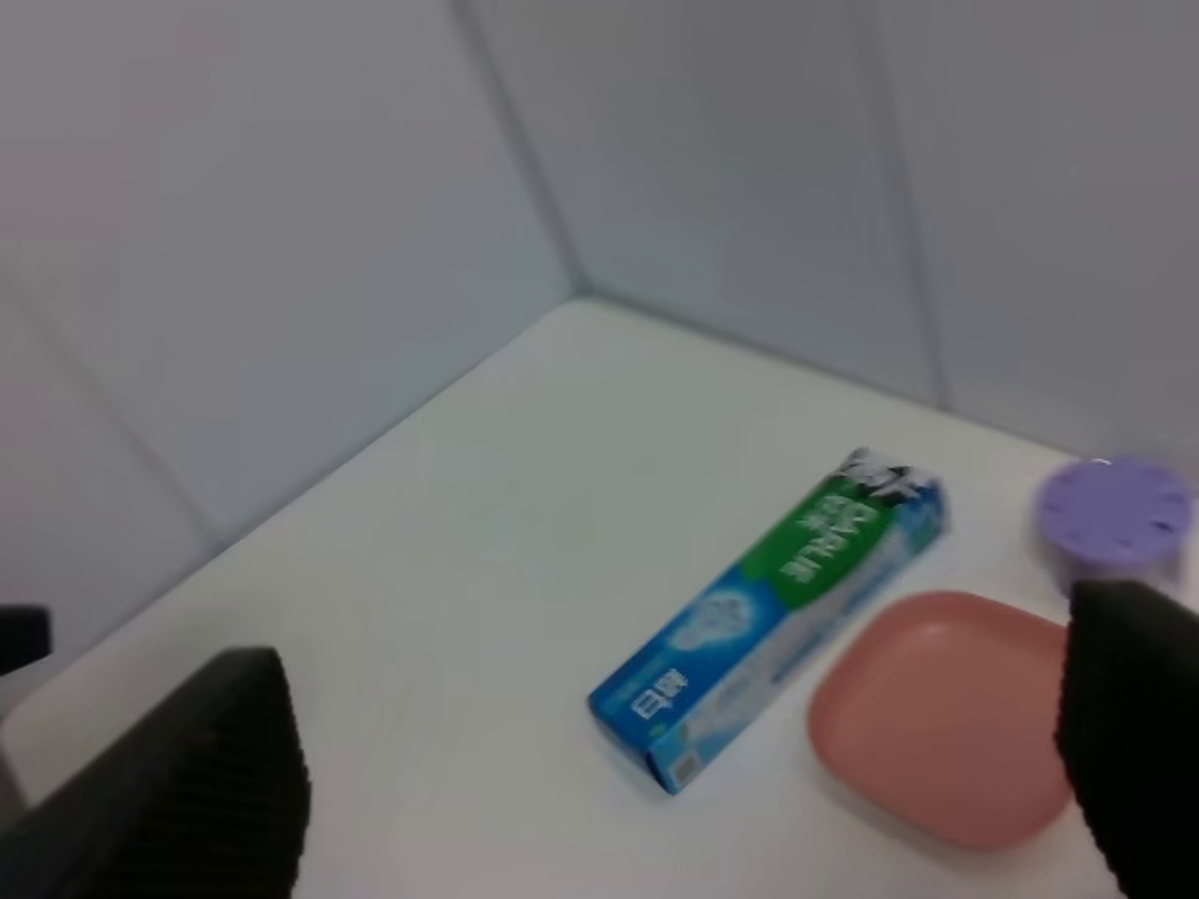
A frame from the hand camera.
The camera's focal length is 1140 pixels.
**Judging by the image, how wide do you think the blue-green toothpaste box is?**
roughly 6.5cm

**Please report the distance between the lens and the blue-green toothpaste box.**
The camera is 59.1cm from the blue-green toothpaste box.

